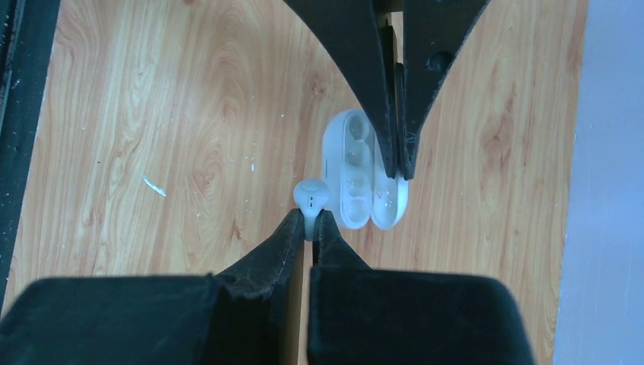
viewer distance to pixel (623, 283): 432 millimeters
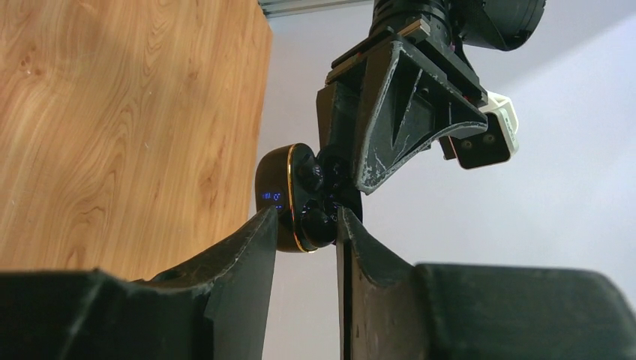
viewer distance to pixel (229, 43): 580 millimeters
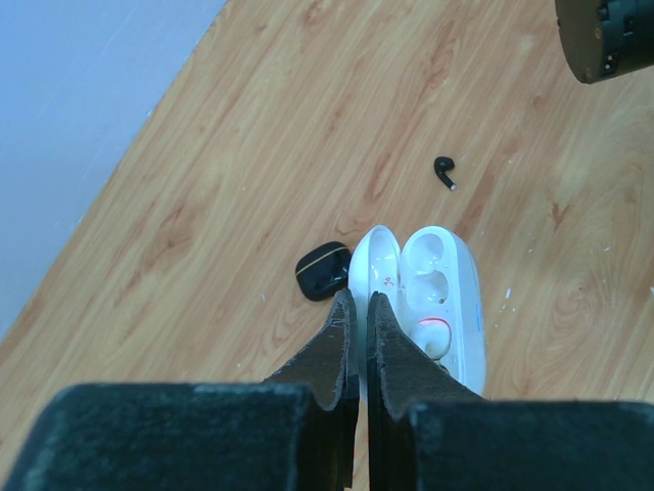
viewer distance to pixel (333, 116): 464 millimeters
